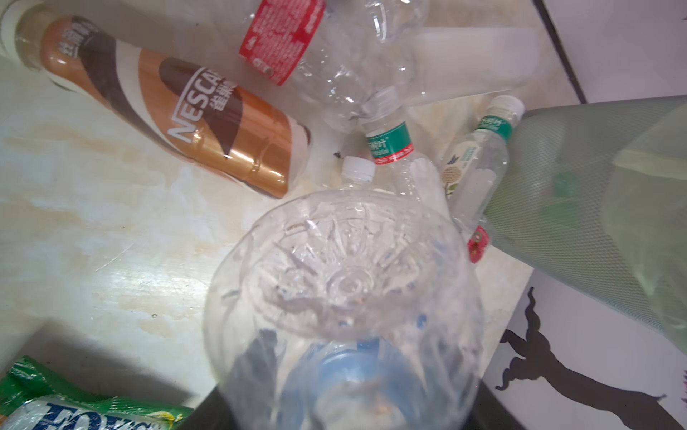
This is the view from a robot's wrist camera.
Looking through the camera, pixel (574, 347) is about 52 cm away.
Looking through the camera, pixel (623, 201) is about 22 cm away.
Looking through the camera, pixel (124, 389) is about 20 cm away.
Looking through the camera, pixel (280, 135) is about 15 cm away.
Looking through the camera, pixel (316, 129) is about 23 cm away.
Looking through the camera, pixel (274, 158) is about 15 cm away.
